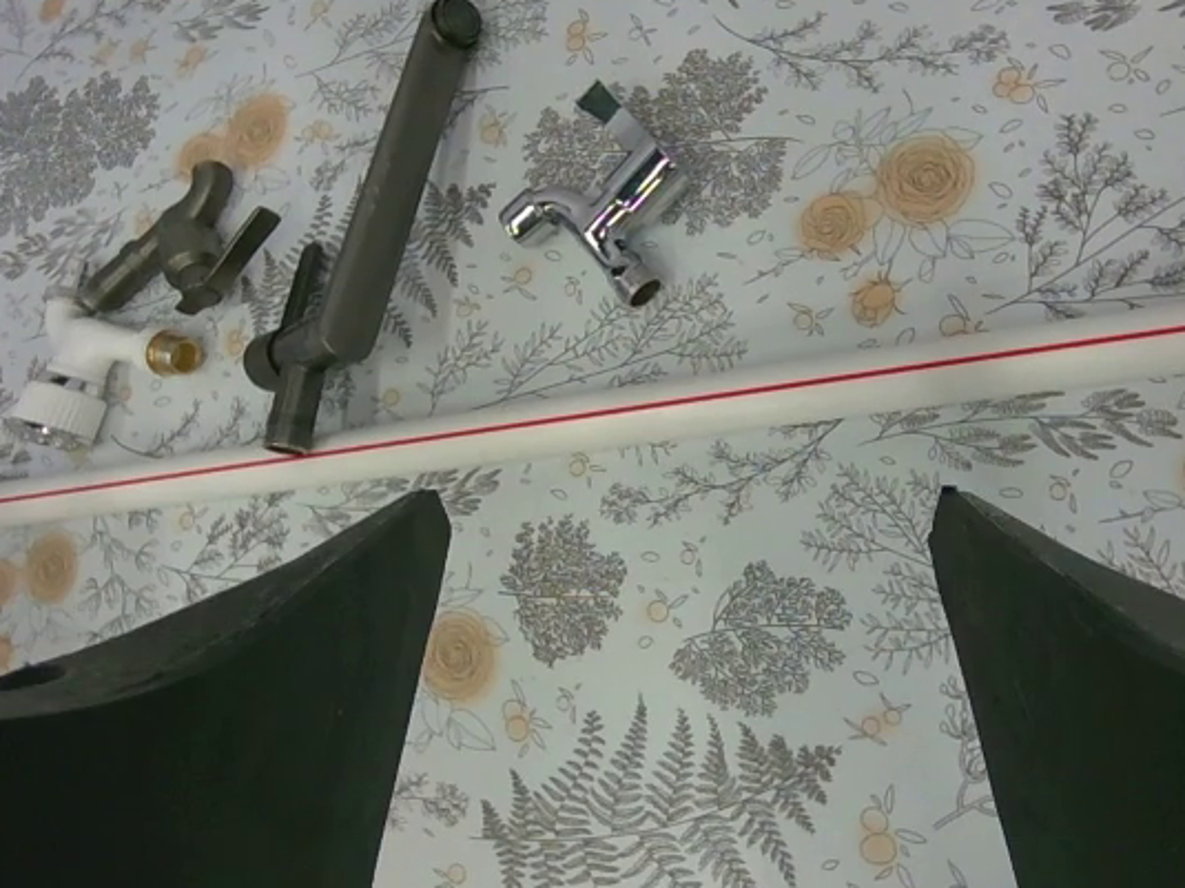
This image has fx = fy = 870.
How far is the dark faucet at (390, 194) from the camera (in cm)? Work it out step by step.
Actual size ~ 22.1 cm
Edge pixels: (266, 429), (480, 26)
Size in the image = sqrt((480 - 266)**2 + (429 - 26)**2) = 456 px
Distance from the camera = focal length * actual size / size in the image = 870 * 22.1 / 456 = 42.2 cm
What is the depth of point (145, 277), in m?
0.477
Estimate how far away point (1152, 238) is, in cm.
32.7
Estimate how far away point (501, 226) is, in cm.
41.9
